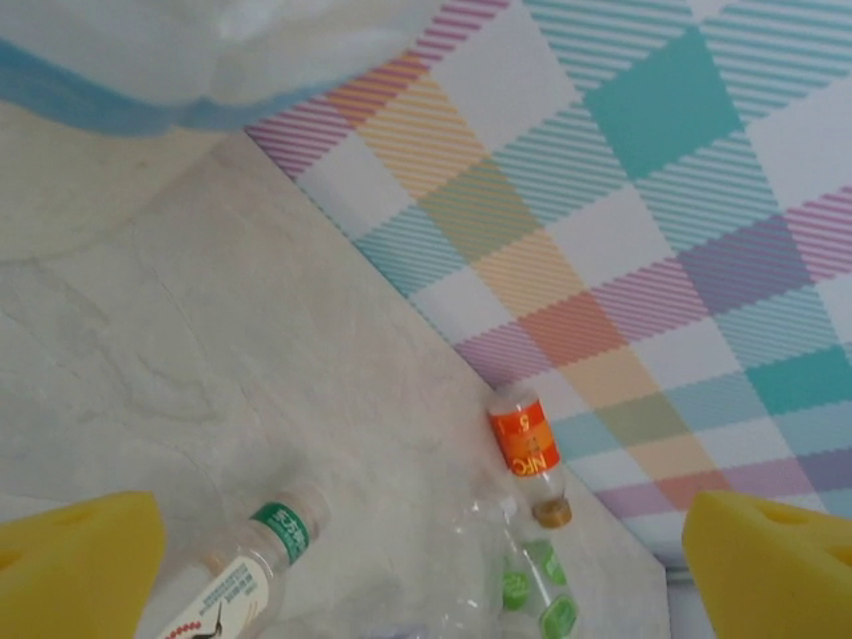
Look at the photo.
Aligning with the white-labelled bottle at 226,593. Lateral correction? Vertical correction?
left by 10.0 cm, down by 17.2 cm
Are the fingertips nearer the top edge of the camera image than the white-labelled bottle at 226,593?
yes
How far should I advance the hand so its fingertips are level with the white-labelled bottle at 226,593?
11.2 cm
